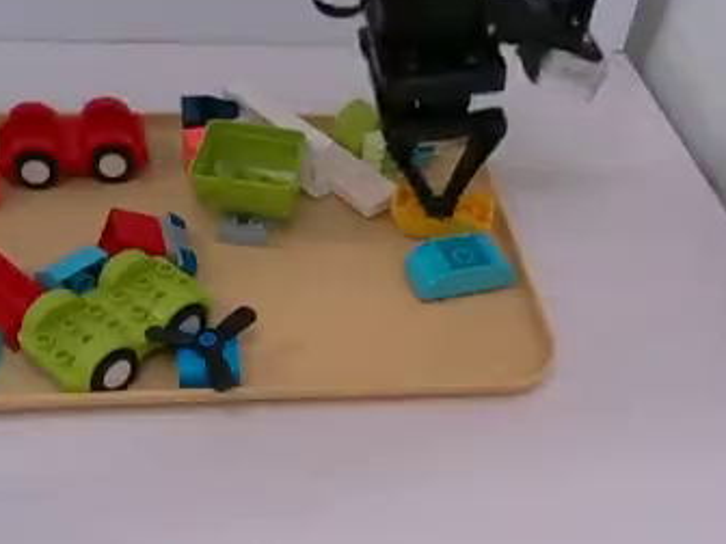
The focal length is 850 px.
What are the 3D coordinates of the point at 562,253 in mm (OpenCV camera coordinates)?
(134, -11, 573)

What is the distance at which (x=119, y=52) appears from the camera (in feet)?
2.353

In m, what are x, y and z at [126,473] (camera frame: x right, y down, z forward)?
(-0.116, 0.099, 0.410)

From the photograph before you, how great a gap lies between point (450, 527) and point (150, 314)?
19.6 centimetres

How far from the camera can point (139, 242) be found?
1.622ft

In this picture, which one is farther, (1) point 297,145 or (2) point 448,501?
(1) point 297,145

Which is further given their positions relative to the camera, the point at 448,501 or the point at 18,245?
the point at 18,245

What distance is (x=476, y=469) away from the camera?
43.1 centimetres

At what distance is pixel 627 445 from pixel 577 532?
0.068 meters

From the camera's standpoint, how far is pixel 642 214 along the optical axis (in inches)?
24.28

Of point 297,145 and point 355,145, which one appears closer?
point 297,145

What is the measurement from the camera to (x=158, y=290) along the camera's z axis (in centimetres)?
46.8

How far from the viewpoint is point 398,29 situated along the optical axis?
456 mm

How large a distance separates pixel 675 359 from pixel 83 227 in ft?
1.229

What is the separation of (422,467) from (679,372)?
0.581 feet

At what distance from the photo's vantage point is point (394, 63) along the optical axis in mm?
455

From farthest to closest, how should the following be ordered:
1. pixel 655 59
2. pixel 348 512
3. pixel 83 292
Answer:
pixel 655 59, pixel 83 292, pixel 348 512

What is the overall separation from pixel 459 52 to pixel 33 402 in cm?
28.6

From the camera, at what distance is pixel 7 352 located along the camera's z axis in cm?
45.6

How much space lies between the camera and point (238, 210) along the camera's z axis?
1.785ft

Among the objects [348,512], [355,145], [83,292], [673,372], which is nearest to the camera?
[348,512]

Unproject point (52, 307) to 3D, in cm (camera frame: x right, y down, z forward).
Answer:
(-16.1, 1.9, 44.3)

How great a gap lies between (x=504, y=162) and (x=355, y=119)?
0.119m
